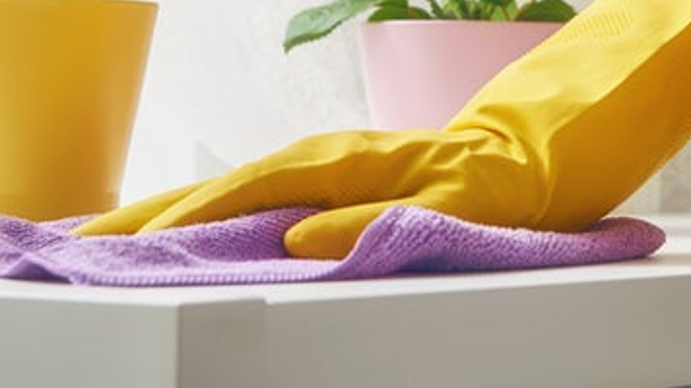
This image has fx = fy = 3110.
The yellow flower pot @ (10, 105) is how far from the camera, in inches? 54.1 inches
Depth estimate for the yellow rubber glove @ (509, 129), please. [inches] 50.1 inches
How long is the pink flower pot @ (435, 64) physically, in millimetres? 113 millimetres
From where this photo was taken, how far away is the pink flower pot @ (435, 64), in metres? 1.715 metres
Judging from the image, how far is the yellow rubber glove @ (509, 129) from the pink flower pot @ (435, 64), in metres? 0.444 metres
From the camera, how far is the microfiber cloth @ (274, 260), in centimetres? 114.2 centimetres
